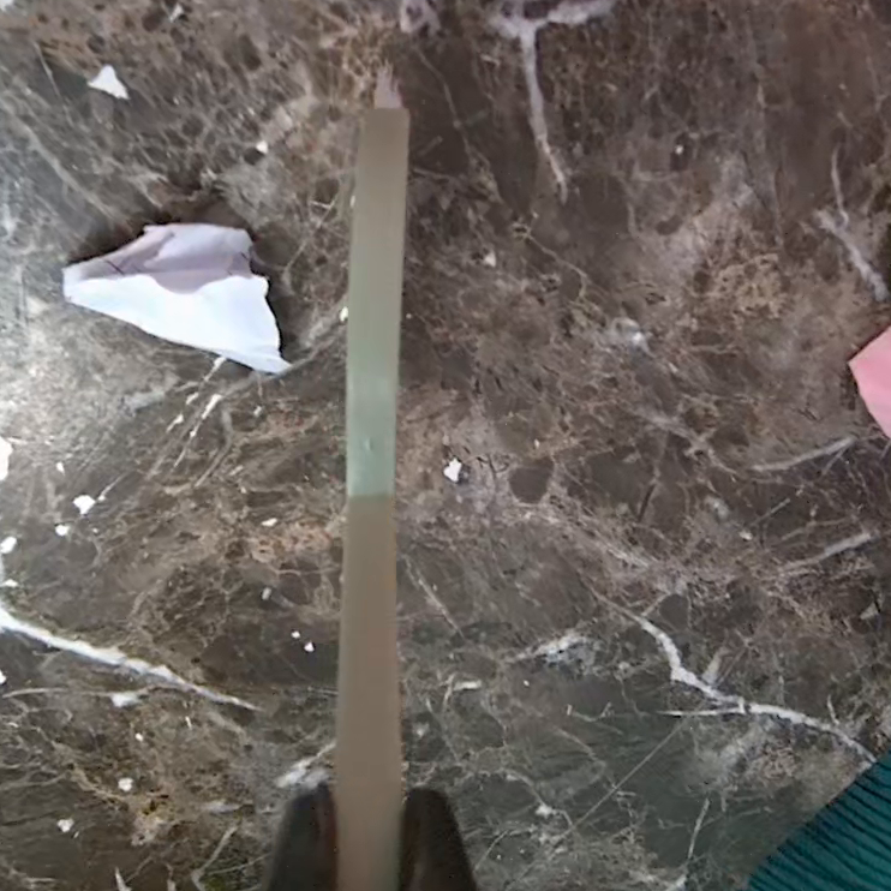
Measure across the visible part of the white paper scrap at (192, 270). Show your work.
Real size ≈ 3.3 cm
Opposite edges: (168, 341), (209, 222)
Apparent size = sqrt((209 - 168)^2 + (341 - 222)^2) = 126 px
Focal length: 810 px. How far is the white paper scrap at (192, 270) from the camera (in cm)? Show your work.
Depth = focal length * real size / apparent size = 810 * 3.3 / 126 = 21.2 cm
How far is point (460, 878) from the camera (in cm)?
7.9
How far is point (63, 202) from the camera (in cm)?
20.0
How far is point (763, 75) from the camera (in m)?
0.230
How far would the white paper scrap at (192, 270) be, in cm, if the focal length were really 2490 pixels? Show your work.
Depth = focal length * real size / apparent size = 2490 * 3.3 / 126 = 65.2 cm
